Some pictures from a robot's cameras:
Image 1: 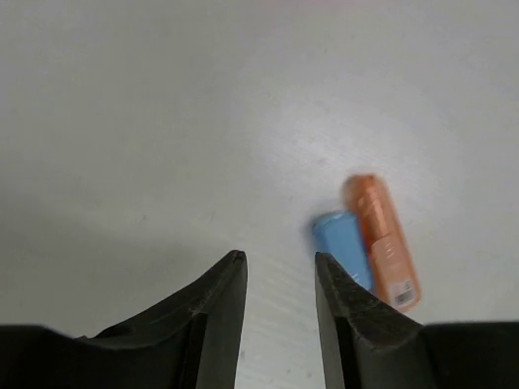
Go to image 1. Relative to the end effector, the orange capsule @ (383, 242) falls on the right.
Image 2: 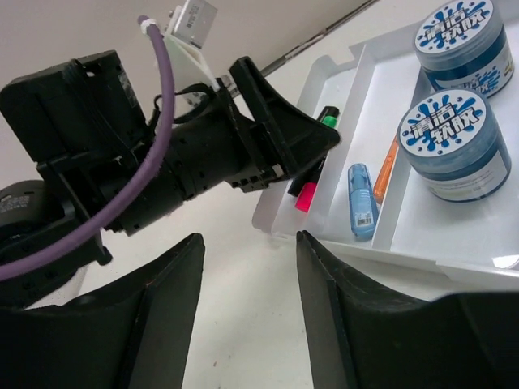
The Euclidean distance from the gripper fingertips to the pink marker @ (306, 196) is 0.229 m.
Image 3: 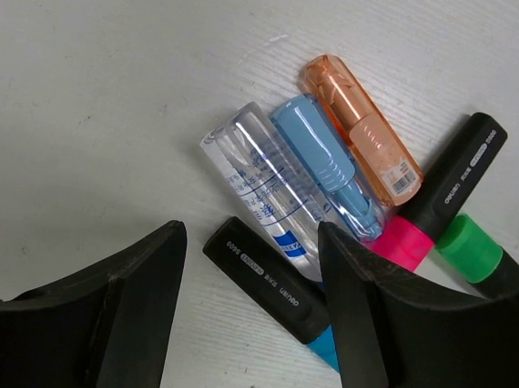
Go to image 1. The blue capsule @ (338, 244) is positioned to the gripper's right.
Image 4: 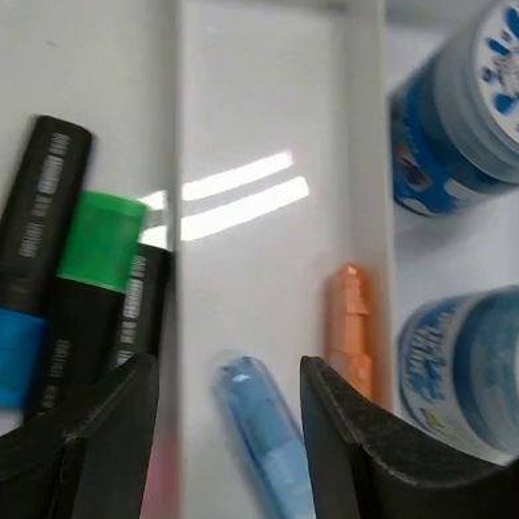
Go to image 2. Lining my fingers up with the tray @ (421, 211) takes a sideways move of 0.151 m to the right.
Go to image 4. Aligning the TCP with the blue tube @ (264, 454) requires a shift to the right.
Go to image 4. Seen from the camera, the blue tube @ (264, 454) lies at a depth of 0.198 m.
